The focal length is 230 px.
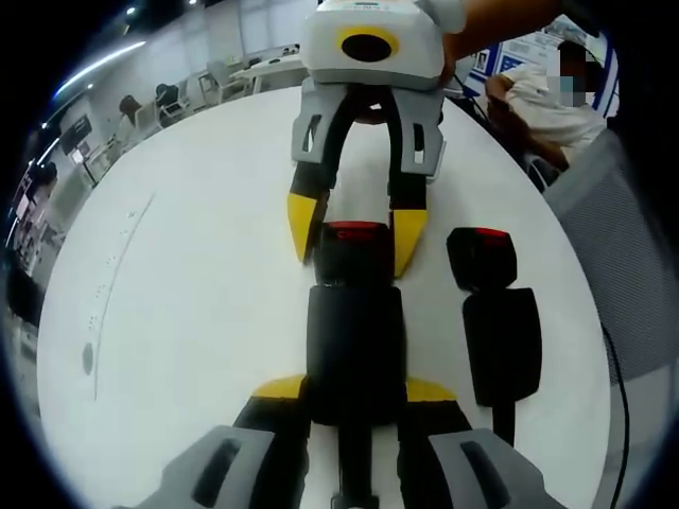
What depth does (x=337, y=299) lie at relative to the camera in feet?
0.39

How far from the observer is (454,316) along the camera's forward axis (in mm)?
141

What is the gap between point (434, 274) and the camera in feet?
0.52

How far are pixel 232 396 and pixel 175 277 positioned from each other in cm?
11.8

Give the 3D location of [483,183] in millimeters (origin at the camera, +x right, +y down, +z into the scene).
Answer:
(160, -106, 219)

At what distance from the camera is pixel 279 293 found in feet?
0.49

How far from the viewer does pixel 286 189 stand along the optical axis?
0.20 metres

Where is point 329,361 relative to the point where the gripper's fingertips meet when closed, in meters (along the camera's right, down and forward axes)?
(-0.013, -0.015, -0.010)

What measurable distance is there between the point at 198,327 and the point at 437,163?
0.657 feet

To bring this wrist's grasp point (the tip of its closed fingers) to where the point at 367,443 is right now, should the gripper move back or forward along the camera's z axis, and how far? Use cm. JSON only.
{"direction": "back", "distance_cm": 1.9}

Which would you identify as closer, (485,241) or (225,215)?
(485,241)

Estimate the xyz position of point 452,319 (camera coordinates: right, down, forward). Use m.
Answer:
(0.071, 0.032, 0.140)

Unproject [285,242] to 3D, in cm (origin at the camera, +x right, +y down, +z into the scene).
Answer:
(-5.0, -2.4, 17.2)

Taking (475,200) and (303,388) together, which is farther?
(475,200)

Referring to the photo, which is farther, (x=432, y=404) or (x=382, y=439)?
(x=382, y=439)

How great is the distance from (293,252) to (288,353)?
75 millimetres

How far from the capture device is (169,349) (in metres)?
0.12

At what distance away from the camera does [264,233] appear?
0.580ft

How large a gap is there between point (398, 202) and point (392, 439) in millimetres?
145

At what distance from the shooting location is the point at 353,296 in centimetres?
12.0

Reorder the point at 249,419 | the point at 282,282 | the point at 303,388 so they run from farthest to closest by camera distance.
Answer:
the point at 282,282
the point at 303,388
the point at 249,419

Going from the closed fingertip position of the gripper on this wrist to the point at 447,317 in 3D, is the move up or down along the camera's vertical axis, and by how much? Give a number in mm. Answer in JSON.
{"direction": "up", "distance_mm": 28}

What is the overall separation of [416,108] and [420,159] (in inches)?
1.40

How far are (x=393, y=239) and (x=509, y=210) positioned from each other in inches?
6.59

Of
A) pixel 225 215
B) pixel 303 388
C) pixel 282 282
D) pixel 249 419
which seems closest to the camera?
pixel 249 419

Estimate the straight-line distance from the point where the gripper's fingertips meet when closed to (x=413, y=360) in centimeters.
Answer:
3.8

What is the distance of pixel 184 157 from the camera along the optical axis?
0.27 meters
